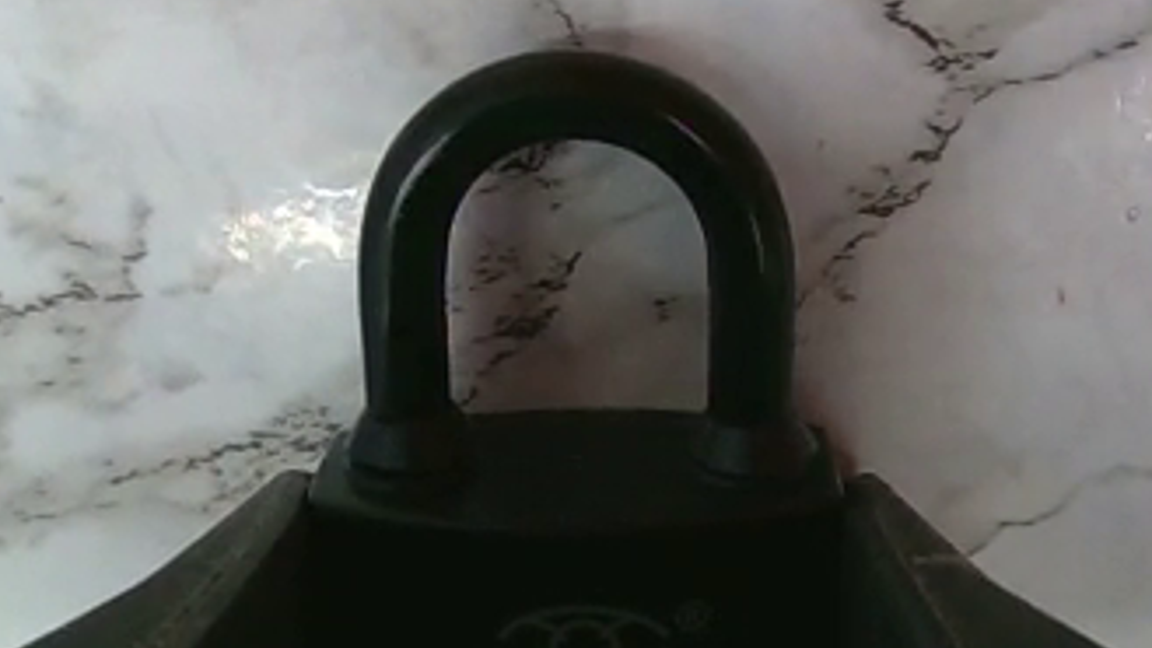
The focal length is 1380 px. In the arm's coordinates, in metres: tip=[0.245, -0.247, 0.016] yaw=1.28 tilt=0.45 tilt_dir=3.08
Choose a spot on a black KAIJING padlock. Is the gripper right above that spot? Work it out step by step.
Black KAIJING padlock: at (572, 604)
Going straight down, the gripper lands at: (588, 504)
Error right in the image ≈ 0.001 m
Error up in the image ≈ 0.002 m
Image right, in the arm's axes = (cos(yaw), sin(yaw)) = (cos(1.28), sin(1.28)) = (0.287, 0.958)
Image up, in the arm's axes = (-sin(yaw), cos(yaw)) = (-0.958, 0.287)
Move = error right · image right + error up · image up = 0.001 · (0.287, 0.958) + 0.002 · (-0.958, 0.287) = (-0.002, 0.002) m
Goal = tip + move = (0.245, -0.247) + (-0.002, 0.002) = (0.243, -0.245) m
Length of the move = √((-0.002)² + 0.002²) = 0.003 m
Lined up (within 0.02 m)? 0.003 < 0.02, so yes
